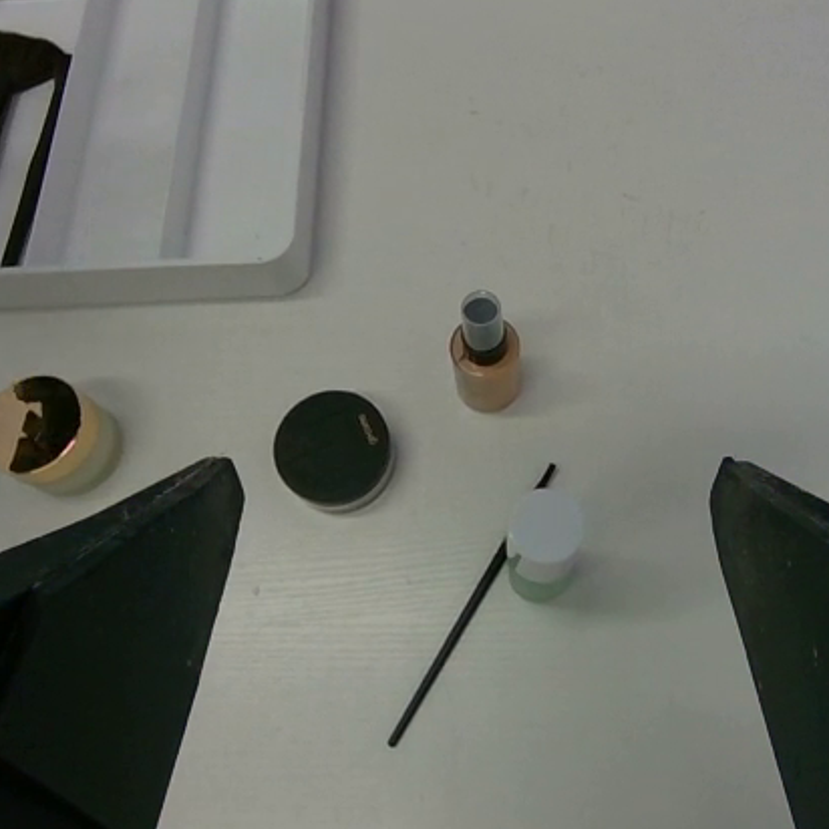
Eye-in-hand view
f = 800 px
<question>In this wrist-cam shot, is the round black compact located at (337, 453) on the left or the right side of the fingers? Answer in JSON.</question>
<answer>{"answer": "left"}</answer>
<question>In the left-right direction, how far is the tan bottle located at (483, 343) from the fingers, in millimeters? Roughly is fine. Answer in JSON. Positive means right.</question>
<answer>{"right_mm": 5}</answer>
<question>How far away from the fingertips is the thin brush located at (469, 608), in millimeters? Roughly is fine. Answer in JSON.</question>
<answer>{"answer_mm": 277}</answer>
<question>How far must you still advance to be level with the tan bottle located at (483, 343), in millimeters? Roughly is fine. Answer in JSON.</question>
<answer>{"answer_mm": 176}</answer>
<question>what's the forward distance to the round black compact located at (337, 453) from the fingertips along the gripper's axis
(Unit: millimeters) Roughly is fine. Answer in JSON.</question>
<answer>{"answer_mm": 157}</answer>
